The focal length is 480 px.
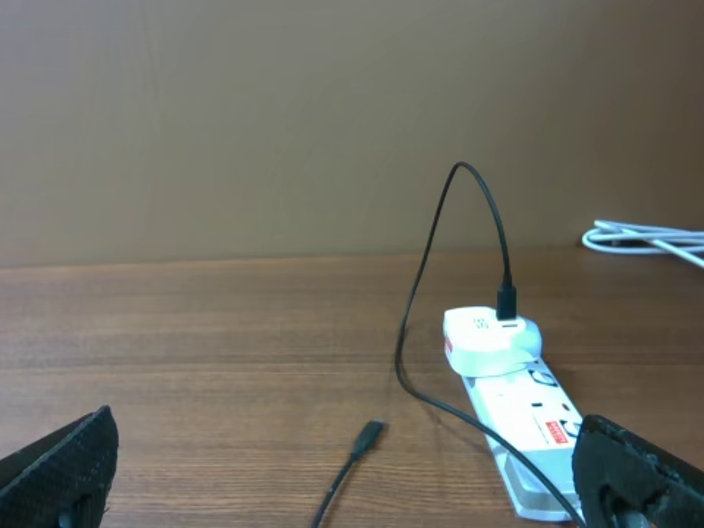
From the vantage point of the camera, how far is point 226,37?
523mm

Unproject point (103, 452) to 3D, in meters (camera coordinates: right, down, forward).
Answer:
(-0.048, 0.036, 0.090)

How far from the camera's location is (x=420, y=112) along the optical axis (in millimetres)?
556

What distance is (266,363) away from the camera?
1.394 feet

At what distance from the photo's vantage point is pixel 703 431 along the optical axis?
0.33m

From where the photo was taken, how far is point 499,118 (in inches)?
21.95

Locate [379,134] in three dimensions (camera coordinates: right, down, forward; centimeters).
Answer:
(3.2, -15.5, 56.7)

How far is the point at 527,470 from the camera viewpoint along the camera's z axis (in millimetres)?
284

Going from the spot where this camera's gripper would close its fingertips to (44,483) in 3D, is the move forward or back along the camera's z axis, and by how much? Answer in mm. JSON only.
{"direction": "back", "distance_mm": 22}

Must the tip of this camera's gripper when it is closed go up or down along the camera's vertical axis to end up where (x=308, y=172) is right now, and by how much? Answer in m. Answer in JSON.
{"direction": "up", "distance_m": 0.148}

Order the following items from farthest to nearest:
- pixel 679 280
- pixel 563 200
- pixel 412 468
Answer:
pixel 563 200 → pixel 679 280 → pixel 412 468

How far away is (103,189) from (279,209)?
22.6cm

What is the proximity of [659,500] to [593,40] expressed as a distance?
572 millimetres

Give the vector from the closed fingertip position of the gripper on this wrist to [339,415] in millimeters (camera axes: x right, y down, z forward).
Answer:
(-8, 81, 266)

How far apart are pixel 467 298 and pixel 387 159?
0.20m

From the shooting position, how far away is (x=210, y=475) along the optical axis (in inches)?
12.39

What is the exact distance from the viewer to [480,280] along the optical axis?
1.788ft

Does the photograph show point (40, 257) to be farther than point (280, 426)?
Yes

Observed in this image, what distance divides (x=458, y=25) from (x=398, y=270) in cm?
28.1

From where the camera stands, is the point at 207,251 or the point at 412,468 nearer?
the point at 412,468

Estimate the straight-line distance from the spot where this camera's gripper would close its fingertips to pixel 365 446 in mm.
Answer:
253

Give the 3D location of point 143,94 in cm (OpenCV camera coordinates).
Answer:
(-24.4, -19.8, 55.0)

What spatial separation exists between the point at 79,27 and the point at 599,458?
24.79 inches

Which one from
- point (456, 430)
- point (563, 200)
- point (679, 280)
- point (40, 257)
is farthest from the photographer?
point (40, 257)

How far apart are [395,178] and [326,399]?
31.1cm

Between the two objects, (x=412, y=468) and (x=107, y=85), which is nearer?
(x=412, y=468)

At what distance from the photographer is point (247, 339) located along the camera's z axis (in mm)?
461
